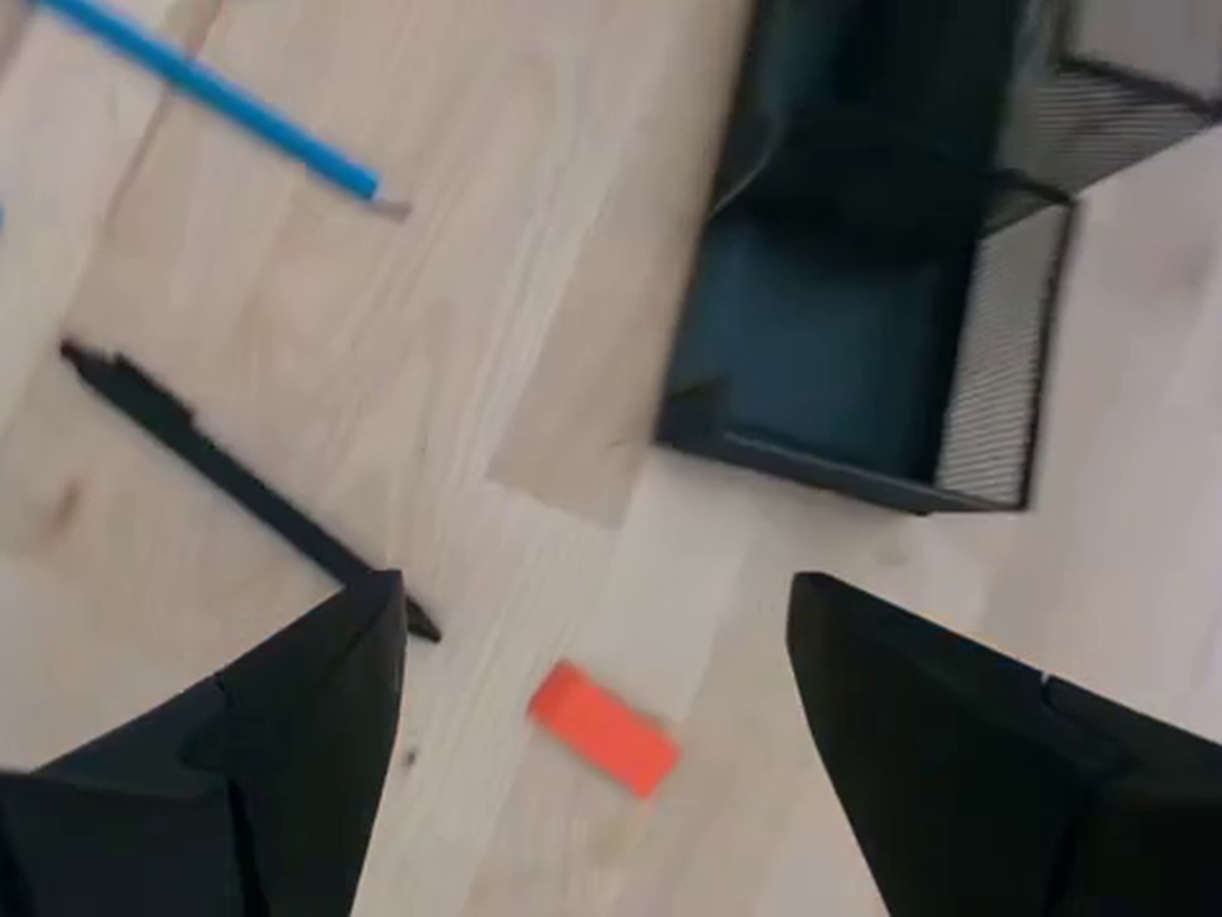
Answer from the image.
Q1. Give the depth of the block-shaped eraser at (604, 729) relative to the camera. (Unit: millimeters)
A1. Looks like 269 mm.

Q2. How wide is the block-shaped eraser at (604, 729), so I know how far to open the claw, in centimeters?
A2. Around 2.1 cm across.

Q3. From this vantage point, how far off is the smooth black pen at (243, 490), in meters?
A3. Around 0.254 m.

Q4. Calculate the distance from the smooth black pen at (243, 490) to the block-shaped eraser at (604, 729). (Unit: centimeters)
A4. approx 13.9 cm

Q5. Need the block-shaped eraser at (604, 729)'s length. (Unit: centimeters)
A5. I'd say 5.1 cm.

